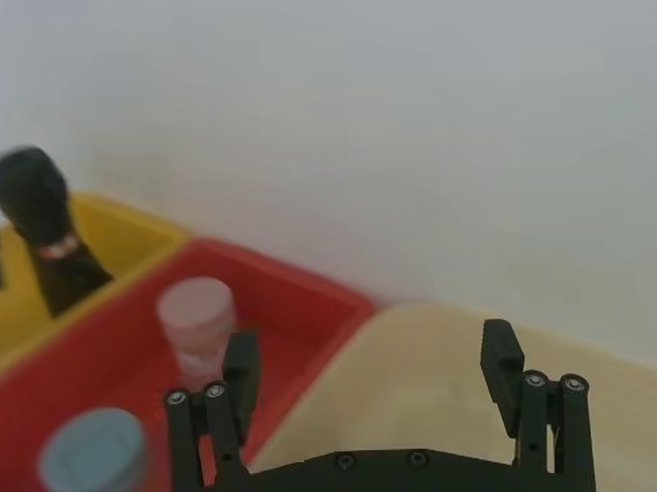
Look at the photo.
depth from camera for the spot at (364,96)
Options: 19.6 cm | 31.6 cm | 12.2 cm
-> 31.6 cm
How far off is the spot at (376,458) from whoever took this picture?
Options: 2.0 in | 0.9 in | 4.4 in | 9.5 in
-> 4.4 in
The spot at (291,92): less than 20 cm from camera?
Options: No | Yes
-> No
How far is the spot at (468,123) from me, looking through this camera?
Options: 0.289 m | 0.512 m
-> 0.289 m
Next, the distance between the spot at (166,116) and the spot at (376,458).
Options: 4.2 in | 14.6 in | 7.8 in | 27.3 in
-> 14.6 in
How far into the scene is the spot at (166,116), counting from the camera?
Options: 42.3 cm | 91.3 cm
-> 42.3 cm
